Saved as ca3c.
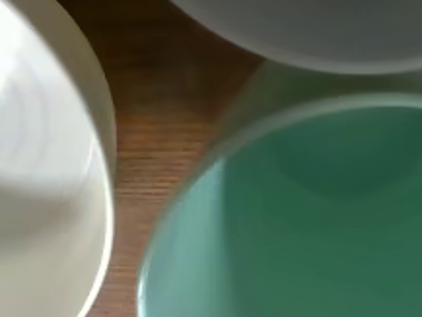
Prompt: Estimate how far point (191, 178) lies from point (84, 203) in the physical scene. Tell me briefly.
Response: Just about 94mm.

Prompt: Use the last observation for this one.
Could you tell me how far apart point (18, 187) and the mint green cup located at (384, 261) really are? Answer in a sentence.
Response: It comes to 107mm.

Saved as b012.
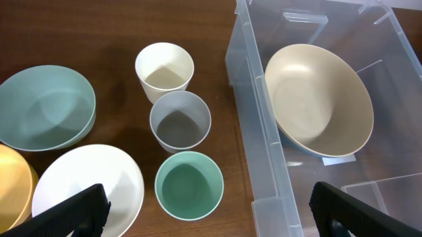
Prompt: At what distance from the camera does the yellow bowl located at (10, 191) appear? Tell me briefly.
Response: Looks like 268mm.

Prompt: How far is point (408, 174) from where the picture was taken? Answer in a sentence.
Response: I'd say 350mm.

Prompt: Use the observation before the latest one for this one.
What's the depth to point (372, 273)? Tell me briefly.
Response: Roughly 161mm from the viewpoint.

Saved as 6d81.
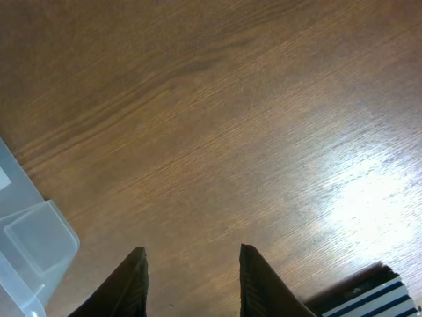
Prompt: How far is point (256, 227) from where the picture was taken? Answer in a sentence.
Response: I'd estimate 351mm.

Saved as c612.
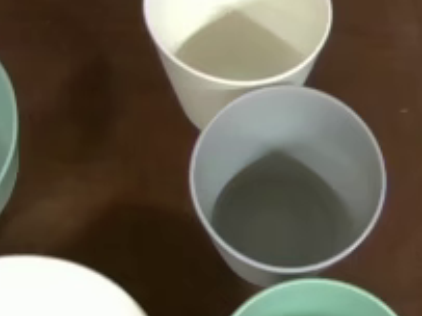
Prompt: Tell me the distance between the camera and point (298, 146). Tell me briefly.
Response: Estimated at 317mm.

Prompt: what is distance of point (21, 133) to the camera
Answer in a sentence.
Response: That's 368mm.

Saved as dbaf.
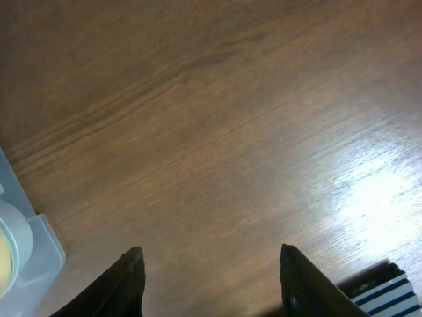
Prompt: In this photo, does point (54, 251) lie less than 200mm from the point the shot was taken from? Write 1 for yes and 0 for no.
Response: 0

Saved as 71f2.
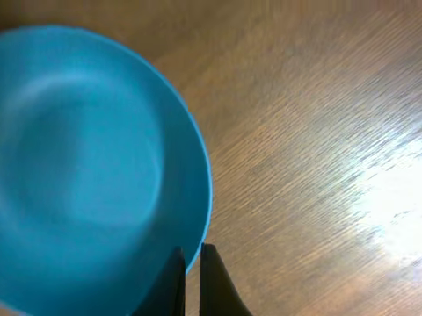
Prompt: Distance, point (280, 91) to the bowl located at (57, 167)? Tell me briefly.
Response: About 182mm, straight-line.

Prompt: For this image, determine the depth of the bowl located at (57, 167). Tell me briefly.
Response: About 219mm.

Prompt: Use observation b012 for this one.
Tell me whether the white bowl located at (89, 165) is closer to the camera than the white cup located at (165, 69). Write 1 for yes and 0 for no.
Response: 1

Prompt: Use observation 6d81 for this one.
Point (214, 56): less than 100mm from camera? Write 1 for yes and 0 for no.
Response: 0

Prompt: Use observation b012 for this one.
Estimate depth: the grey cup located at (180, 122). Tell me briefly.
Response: Maybe 345mm.

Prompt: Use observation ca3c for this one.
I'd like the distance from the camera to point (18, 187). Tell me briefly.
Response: Approximately 194mm.

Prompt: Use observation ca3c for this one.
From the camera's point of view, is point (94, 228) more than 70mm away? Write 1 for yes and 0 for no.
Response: 1

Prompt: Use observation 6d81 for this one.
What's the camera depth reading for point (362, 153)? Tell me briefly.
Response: Looks like 346mm.

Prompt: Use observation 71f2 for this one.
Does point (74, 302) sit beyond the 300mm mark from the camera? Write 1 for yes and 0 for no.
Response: 0

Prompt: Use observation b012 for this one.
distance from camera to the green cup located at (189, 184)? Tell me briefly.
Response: 316mm or so.

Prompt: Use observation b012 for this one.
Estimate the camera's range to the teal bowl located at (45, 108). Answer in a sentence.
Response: It's about 312mm away.

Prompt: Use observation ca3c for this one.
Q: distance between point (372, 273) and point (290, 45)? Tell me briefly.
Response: Around 94mm, point to point.

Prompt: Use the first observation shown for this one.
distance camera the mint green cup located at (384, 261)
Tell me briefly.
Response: Maybe 162mm.

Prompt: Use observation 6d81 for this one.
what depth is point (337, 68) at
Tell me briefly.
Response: Around 328mm.

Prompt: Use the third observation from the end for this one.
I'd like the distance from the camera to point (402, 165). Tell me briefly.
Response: 358mm, roughly.

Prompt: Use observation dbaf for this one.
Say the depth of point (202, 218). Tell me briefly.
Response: About 343mm from the camera.

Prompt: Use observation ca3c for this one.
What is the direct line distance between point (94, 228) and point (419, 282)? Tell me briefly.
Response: About 81mm apart.

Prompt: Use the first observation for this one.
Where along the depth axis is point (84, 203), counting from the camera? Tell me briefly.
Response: Looks like 180mm.

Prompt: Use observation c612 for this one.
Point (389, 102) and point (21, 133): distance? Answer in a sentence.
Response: They're about 190mm apart.

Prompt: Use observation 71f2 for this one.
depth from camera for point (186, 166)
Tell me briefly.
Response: Somewhere near 208mm.

